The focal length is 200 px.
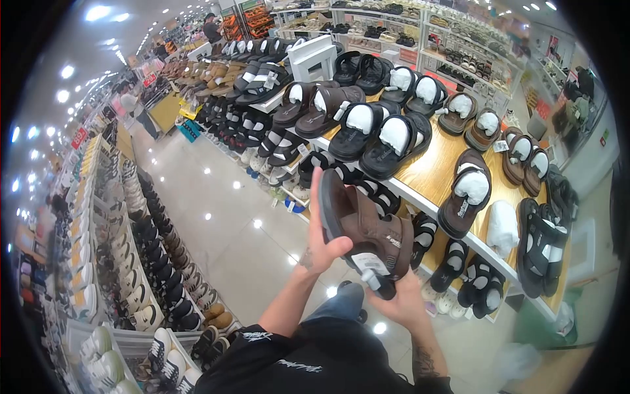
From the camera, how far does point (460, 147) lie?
461 millimetres

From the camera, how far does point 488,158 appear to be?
425 millimetres

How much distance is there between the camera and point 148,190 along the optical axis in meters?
1.893

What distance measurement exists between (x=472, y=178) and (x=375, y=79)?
47.6 centimetres

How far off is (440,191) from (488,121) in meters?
0.312

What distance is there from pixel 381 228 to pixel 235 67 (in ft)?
2.818

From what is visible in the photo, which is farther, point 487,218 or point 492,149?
point 492,149

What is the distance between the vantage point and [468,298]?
55.2cm

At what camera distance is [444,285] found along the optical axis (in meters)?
0.617

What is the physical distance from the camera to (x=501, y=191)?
0.376 metres

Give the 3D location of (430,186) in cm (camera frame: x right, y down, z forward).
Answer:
(27.4, -5.3, 42.7)

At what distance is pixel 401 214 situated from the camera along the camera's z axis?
0.775m

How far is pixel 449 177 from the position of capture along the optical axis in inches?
16.83

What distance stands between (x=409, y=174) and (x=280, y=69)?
545mm

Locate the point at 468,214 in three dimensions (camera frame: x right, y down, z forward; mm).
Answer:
(333, 13, 350)

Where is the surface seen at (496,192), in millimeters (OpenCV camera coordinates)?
(481, -43, 379)

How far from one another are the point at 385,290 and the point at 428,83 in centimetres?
58.6

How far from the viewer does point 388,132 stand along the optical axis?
1.376 feet

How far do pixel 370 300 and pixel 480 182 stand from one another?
0.317 m
